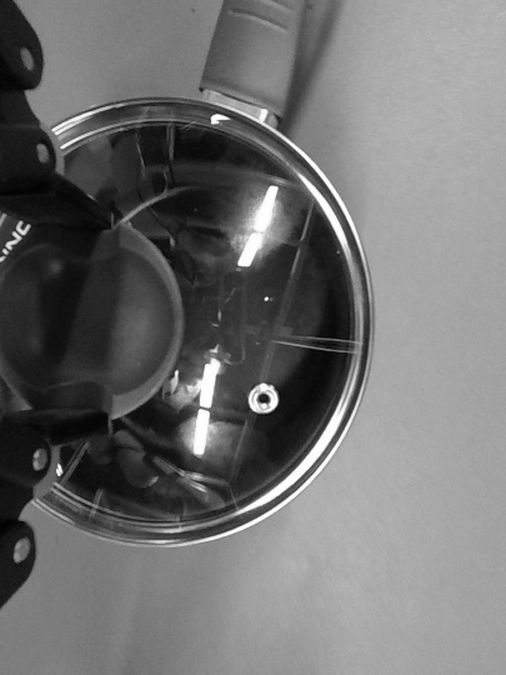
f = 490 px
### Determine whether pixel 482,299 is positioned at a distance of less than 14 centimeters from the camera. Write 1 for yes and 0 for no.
0

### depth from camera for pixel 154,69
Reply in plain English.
Its depth is about 28.3 centimeters.

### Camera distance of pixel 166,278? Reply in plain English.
Roughly 13.9 centimeters from the viewpoint.

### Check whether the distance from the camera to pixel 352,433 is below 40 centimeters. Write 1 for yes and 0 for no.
1

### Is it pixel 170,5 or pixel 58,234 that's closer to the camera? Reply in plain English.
Pixel 58,234.

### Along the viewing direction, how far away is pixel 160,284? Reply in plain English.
About 13.9 centimeters.

